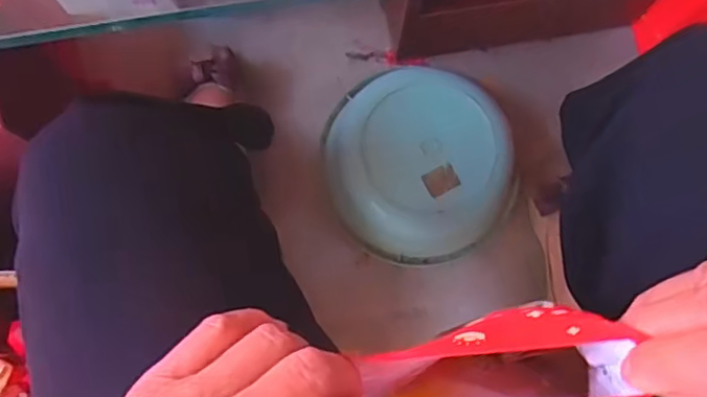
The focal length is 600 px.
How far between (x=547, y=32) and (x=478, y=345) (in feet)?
2.08

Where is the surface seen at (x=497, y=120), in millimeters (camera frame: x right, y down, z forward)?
(165, -89, 684)

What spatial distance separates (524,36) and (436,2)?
0.16 metres

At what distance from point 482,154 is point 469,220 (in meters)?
0.08

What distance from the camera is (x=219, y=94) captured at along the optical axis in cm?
71.3

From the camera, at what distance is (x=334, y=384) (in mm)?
208

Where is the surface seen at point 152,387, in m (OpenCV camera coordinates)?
(-0.072, 0.067, 0.212)

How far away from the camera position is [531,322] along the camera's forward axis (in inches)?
9.38

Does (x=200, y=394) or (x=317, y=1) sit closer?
(x=200, y=394)

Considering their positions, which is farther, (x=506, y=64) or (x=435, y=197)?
(x=506, y=64)

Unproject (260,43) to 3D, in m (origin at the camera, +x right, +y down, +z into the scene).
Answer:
(-0.121, -0.203, 0.779)

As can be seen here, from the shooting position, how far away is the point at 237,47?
773 mm

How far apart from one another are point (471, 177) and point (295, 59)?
28.3 centimetres

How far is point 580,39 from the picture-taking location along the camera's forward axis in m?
0.77

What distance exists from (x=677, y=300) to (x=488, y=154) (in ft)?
1.57

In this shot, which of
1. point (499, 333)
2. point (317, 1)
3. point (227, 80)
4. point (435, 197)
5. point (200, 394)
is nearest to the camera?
point (200, 394)

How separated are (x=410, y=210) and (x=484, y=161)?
0.10 metres

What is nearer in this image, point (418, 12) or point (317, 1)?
point (418, 12)

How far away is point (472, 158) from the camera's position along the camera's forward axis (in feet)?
2.19

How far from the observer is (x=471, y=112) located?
0.67 meters

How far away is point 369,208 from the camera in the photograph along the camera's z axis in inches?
26.67

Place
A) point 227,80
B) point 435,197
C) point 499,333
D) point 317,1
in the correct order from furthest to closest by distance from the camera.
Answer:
point 317,1, point 227,80, point 435,197, point 499,333

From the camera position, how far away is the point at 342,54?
0.78 meters
